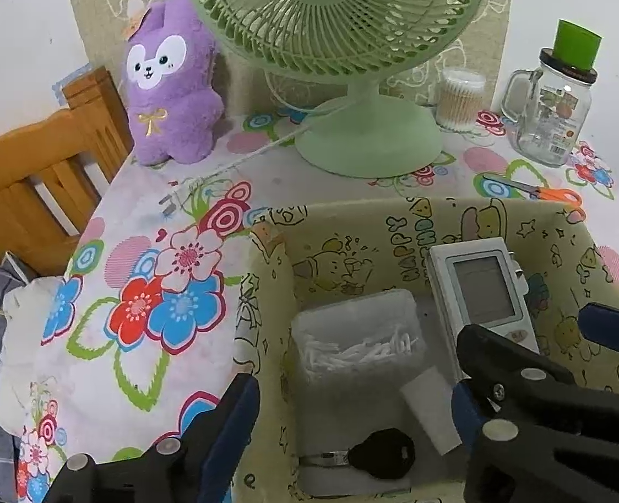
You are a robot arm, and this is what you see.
If I'm looking through this camera, how far away is the purple plush at [173, 82] (cm)? Digits only.
33.7
If I'm looking through this camera, how far away is the point at [398, 370] (cm)? Digits only.
14.7
If I'm looking through this camera, how far away is the yellow cartoon-print fabric box at [403, 220] (cm)? Digits only.
17.9
If I'm looking through this camera, how far away is the black car key at [384, 453] (cm)? Digits only.
16.9
If I'm looking through this camera, how far away is the point at [346, 139] (cm)? Digits only.
36.1
If I'm looking through this camera, how far away is the green desk fan at [349, 17] (cm)? Digits only.
19.0
From the camera's viewpoint, is the point at [300, 306] closer in than the white block at [428, 409]? (yes/no)
no
